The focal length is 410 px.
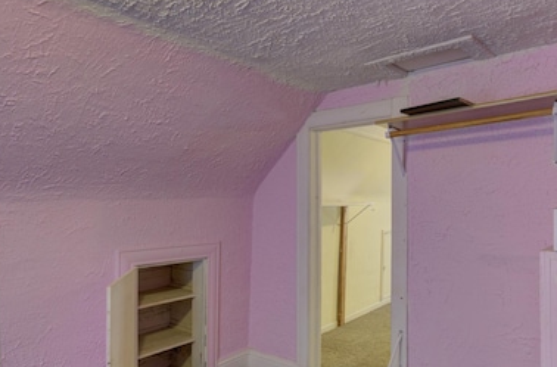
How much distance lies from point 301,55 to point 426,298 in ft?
4.59

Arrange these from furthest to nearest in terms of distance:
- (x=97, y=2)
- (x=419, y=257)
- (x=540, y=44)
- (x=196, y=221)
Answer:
(x=196, y=221)
(x=419, y=257)
(x=540, y=44)
(x=97, y=2)

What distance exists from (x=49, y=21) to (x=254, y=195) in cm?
181

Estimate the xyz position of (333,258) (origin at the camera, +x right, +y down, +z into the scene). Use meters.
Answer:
(0.54, 0.74, 3.97)

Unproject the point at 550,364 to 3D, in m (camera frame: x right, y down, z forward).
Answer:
(0.86, 0.57, 1.26)

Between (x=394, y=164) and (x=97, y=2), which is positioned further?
(x=394, y=164)

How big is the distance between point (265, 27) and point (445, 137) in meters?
1.10

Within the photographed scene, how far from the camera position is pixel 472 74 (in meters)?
2.06

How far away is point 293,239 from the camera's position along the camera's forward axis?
2743mm

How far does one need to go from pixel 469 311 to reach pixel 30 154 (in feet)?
7.04

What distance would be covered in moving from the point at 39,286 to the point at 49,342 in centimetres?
28

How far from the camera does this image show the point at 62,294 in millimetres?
1976

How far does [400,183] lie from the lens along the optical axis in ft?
7.47

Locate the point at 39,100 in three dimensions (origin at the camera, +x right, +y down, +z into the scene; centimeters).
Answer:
(-90, -31, 156)

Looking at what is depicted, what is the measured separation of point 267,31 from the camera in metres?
1.67

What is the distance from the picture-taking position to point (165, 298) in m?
2.51

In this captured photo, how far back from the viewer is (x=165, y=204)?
2.46 metres

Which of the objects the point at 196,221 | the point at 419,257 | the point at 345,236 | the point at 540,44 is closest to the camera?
the point at 540,44

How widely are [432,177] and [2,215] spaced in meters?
2.07

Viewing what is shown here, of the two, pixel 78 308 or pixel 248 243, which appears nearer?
pixel 78 308

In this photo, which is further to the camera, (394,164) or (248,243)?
(248,243)

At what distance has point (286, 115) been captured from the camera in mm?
2534

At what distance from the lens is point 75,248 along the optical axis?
6.67ft
